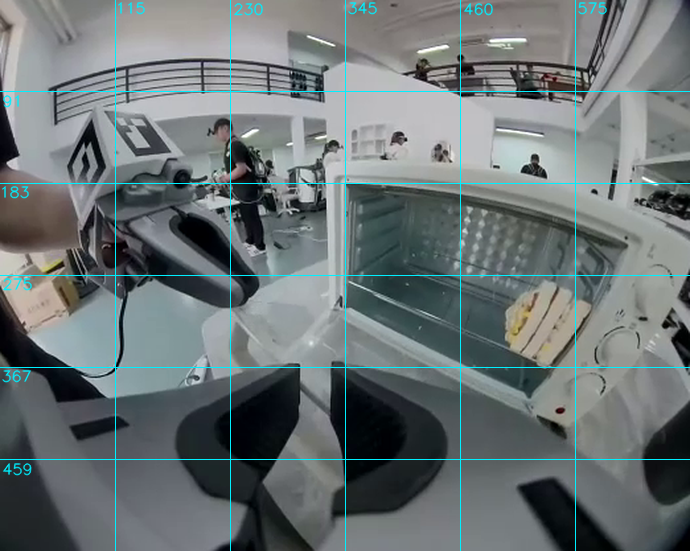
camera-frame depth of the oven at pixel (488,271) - 0.4 m
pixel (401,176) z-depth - 0.2 m
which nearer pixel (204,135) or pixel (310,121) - pixel (204,135)
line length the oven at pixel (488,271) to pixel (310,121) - 5.7 m
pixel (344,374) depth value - 0.1 m
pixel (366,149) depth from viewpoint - 3.8 m
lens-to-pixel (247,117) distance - 3.3 m
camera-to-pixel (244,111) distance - 3.1 m
